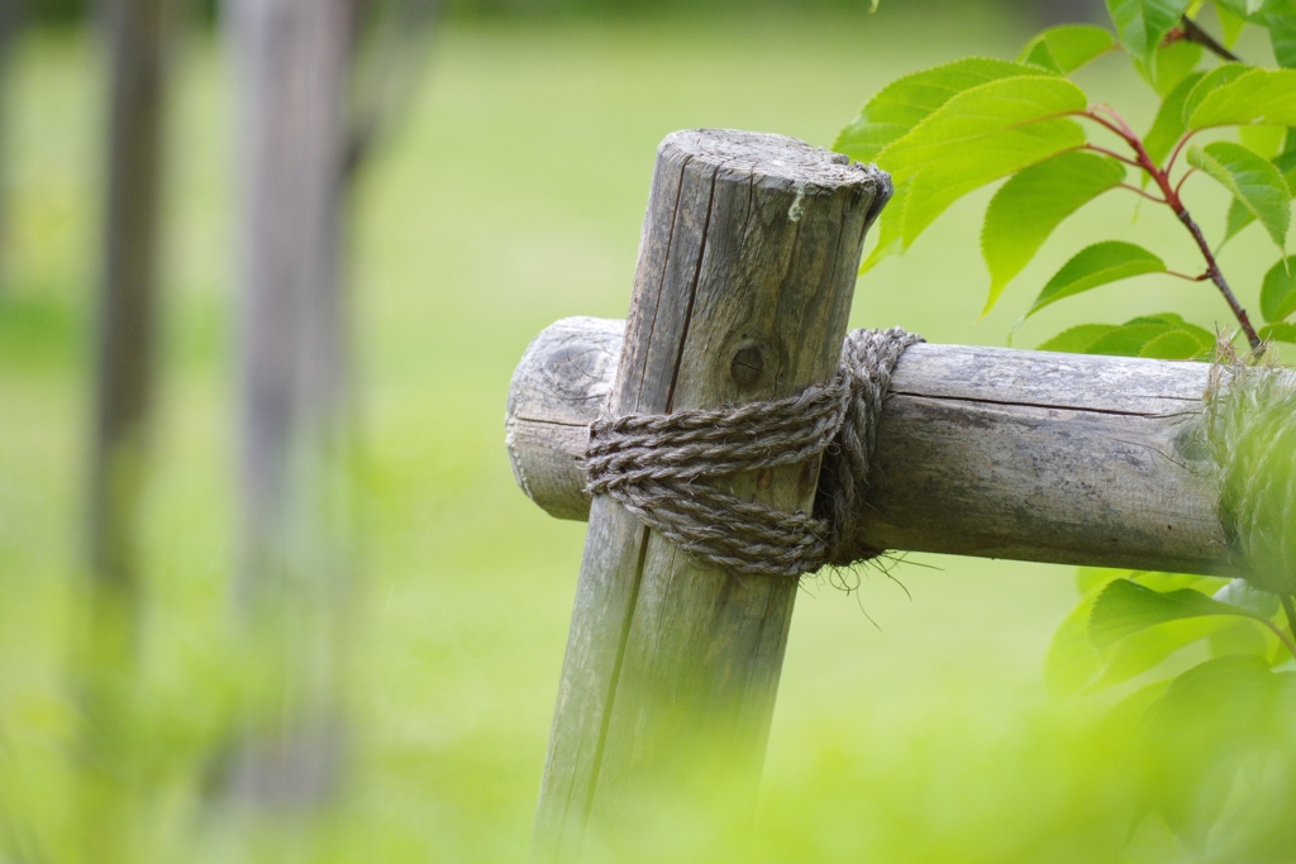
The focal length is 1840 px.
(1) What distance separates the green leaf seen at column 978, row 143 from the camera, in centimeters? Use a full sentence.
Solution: The depth of the green leaf seen at column 978, row 143 is 67.4 cm.
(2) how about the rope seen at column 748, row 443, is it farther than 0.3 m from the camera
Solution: yes
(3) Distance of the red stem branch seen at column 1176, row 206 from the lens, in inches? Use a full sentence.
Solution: The red stem branch seen at column 1176, row 206 appears at a camera distance of 27.2 in.
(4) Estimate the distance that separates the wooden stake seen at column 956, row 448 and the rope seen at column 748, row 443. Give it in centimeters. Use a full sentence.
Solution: The segment joining the wooden stake seen at column 956, row 448 and the rope seen at column 748, row 443 has a length of 7.3 cm.
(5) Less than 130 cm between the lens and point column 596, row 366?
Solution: yes
